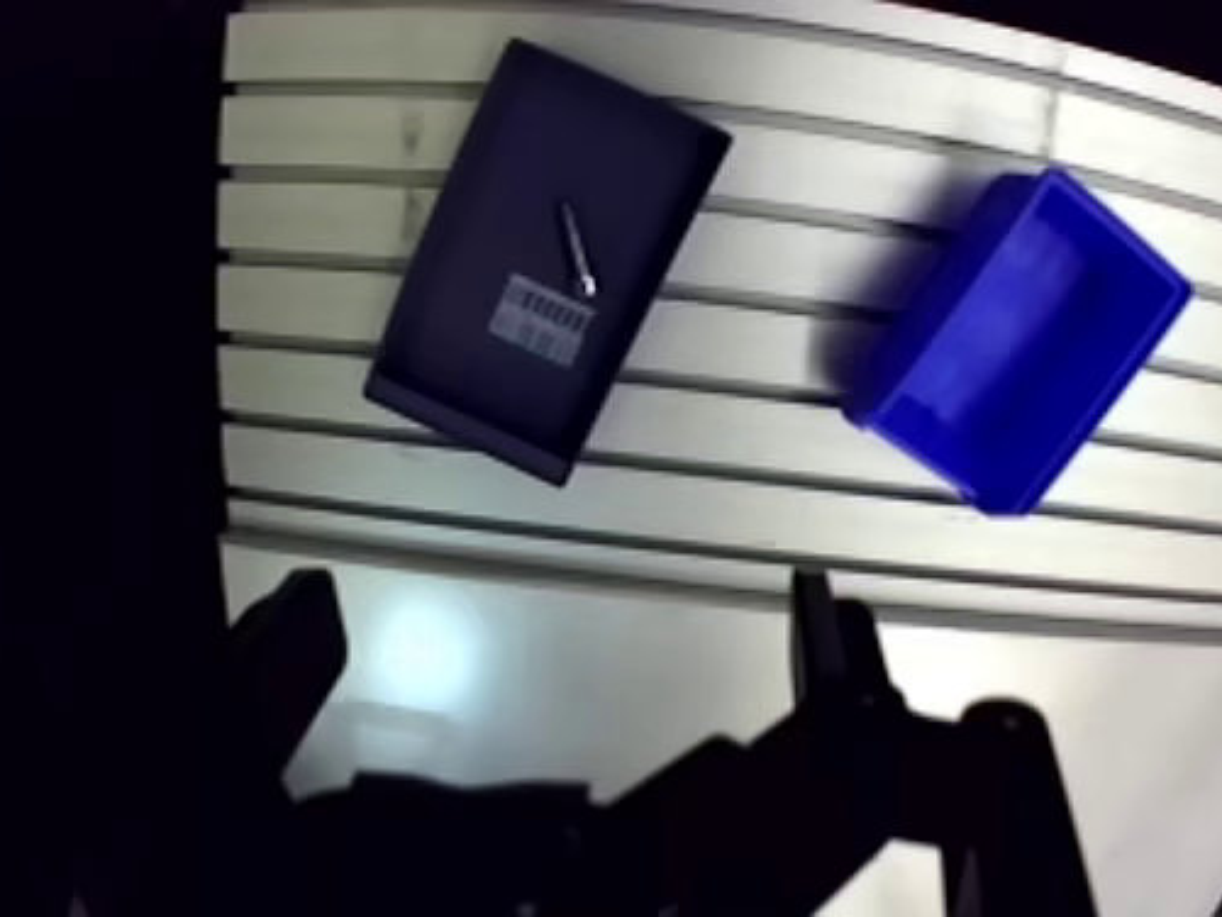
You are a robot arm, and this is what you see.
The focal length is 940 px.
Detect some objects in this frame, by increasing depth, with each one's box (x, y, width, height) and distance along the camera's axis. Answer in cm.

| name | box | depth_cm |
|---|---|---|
| black tray | [366, 39, 363, 444] | 47.3 |
| blue plastic bin | [844, 168, 346, 347] | 50.4 |

